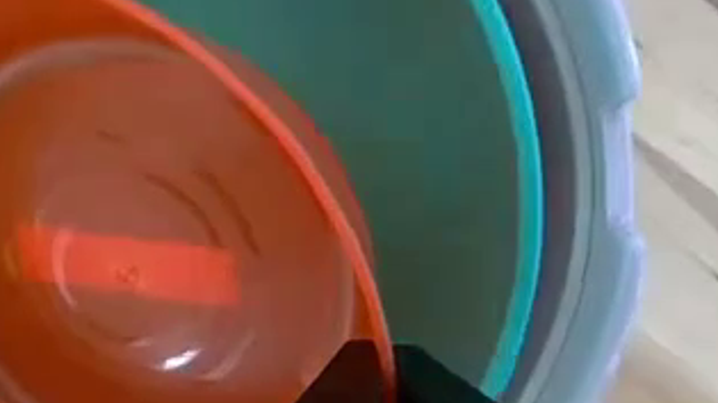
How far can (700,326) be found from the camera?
0.730 feet

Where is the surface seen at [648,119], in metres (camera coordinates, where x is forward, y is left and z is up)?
(0.217, -0.081, 0.023)

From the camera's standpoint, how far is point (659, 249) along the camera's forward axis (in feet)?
0.73

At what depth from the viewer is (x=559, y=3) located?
13.7 cm

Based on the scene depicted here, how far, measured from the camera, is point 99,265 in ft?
0.46

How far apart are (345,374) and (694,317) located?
0.542 feet

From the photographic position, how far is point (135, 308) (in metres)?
0.14

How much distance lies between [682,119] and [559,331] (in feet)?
0.34

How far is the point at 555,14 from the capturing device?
0.450ft

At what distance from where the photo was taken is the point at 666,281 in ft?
0.73

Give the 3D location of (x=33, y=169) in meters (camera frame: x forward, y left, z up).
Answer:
(0.140, 0.063, 0.006)

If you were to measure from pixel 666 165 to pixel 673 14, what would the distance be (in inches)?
1.62

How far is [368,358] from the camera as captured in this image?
0.10 meters

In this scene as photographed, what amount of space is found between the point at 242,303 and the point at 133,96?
0.04 meters

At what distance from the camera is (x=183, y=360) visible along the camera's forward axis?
14.3 cm

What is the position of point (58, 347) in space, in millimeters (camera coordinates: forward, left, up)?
(145, 61, -29)
